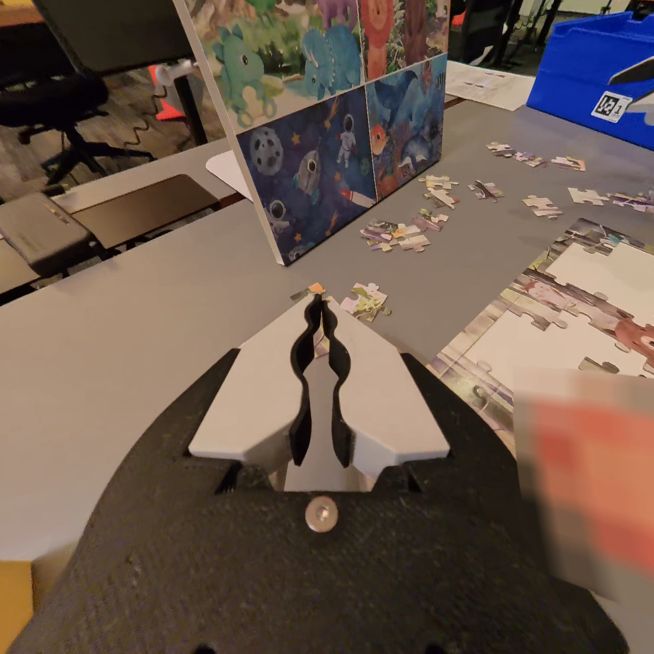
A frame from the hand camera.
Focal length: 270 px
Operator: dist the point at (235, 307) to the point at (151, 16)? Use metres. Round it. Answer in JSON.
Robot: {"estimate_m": 0.19}
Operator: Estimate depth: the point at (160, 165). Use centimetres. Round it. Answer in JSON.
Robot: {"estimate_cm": 40}
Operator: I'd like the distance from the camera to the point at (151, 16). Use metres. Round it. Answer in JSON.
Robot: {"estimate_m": 0.17}
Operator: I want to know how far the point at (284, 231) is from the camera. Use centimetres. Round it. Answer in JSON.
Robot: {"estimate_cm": 25}
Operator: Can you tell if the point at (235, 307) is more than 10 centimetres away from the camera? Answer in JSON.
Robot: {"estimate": true}
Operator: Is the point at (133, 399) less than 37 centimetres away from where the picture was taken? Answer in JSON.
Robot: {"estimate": true}
